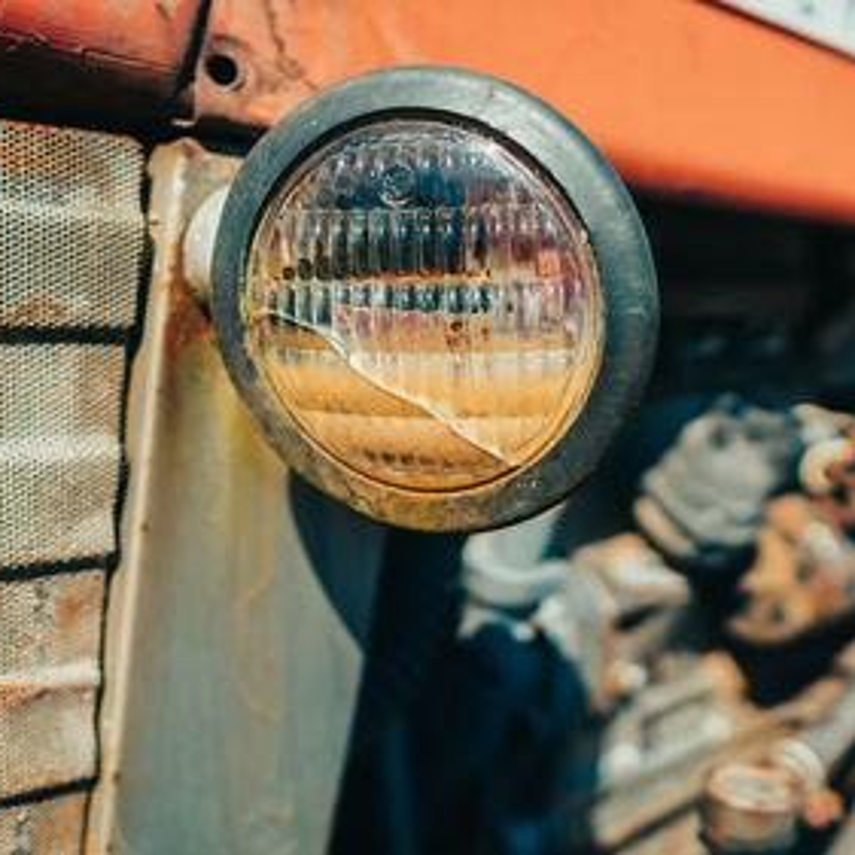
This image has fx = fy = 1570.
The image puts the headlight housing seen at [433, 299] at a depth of 52 centimetres.
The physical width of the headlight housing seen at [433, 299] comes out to 16 centimetres.
